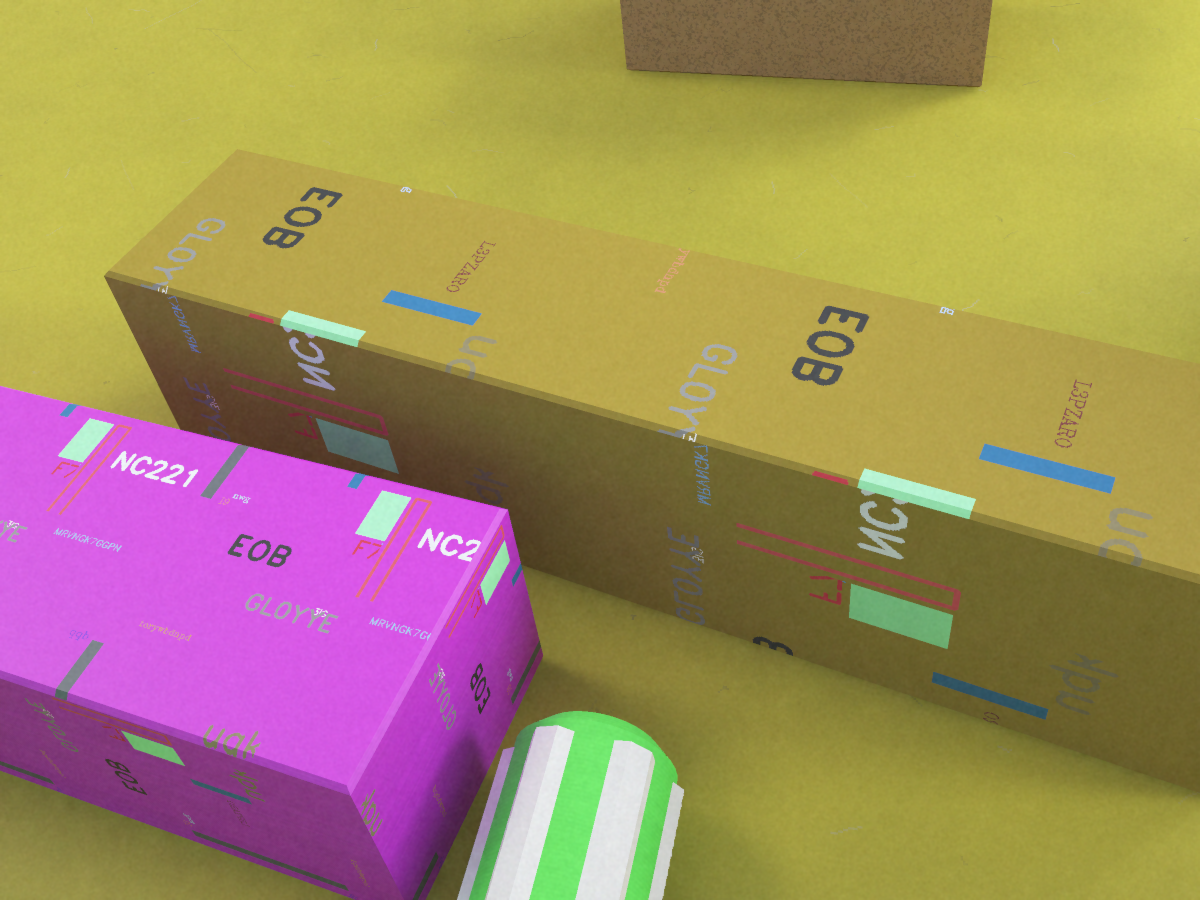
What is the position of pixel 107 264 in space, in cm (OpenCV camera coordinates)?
(-11.5, -4.3, 30.3)

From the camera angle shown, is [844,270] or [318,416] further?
[844,270]

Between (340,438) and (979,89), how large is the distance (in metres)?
0.183

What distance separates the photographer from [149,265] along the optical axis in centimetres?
22.2

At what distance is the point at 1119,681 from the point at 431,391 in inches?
4.28

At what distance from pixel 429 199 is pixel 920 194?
11.9cm

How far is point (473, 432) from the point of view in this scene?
206 millimetres

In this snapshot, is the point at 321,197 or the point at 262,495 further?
the point at 321,197

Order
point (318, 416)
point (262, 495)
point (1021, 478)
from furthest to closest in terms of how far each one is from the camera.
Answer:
point (318, 416) > point (262, 495) > point (1021, 478)

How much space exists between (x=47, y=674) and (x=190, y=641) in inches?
0.77

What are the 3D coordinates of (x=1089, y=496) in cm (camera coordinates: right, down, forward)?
(6.3, 0.6, 16.8)

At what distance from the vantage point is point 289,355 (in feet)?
0.703

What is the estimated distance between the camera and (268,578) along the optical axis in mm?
183

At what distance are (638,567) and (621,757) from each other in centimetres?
4.4

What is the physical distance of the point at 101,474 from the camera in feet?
0.657

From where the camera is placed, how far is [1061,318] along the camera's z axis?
0.258 meters

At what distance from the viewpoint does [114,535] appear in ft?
0.628

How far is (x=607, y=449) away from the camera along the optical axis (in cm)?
19.3

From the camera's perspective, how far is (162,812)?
7.67 inches

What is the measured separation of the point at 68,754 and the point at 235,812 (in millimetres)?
29

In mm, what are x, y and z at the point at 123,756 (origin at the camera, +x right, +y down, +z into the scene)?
(-67, 43, 182)

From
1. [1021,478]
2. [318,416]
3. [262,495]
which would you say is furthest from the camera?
[318,416]

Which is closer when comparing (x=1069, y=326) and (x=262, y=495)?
(x=262, y=495)
